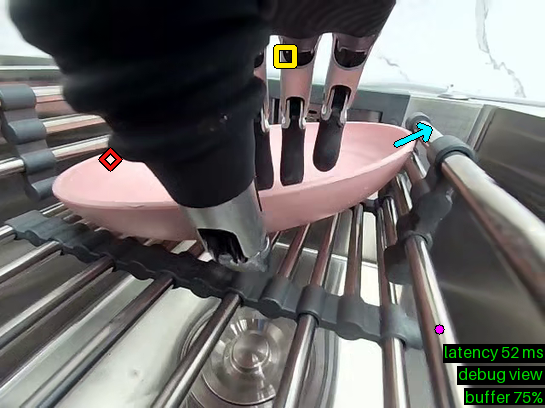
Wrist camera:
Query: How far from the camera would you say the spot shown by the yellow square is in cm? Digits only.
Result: 11.8
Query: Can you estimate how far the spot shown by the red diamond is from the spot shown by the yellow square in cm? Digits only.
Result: 17.0
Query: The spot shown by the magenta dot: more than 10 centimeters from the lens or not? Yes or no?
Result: No.
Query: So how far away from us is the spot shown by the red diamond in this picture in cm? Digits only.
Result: 21.4
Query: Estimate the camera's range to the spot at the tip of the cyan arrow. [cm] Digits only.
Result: 15.0
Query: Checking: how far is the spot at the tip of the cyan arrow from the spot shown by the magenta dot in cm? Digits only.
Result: 12.9
